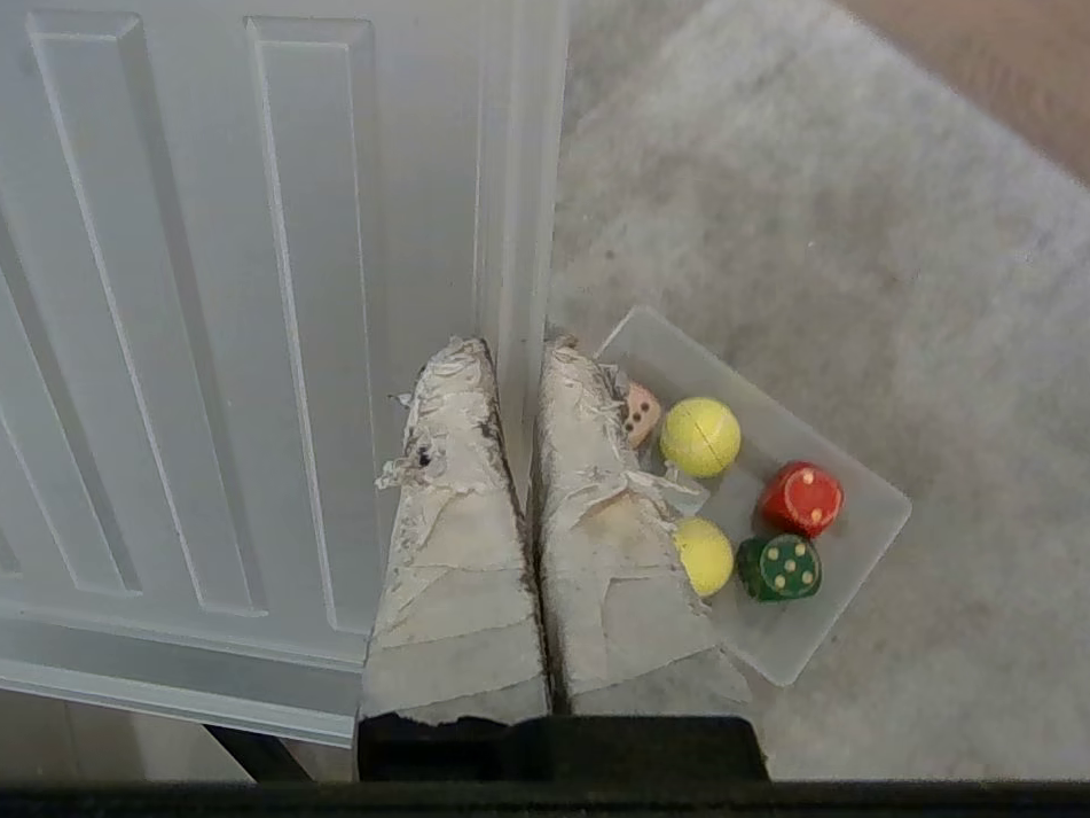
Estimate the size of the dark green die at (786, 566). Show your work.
Physical size: about 6.0 cm
Edges: (737, 572), (819, 563)
Apparent size = sqrt((819 - 737)^2 + (572 - 563)^2) = 82 px
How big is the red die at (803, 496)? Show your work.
Physical size: about 5.5 cm
Edges: (787, 530), (818, 467)
Apparent size = sqrt((818 - 787)^2 + (530 - 467)^2) = 70 px
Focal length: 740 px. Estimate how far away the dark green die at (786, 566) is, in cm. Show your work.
Distance = focal length * physical size / apparent size = 740 * 6.0 / 82 = 54.1 cm
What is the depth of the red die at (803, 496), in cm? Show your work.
Distance = focal length * physical size / apparent size = 740 * 5.5 / 70 = 58.1 cm
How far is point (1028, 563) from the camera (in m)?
0.610
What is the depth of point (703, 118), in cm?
72.3
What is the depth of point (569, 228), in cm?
70.0
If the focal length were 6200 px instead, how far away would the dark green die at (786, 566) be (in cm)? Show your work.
Distance = focal length * physical size / apparent size = 6200 * 6.0 / 82 = 453.7 cm
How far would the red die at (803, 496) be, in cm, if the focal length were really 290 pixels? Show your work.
Distance = focal length * physical size / apparent size = 290 * 5.5 / 70 = 22.8 cm
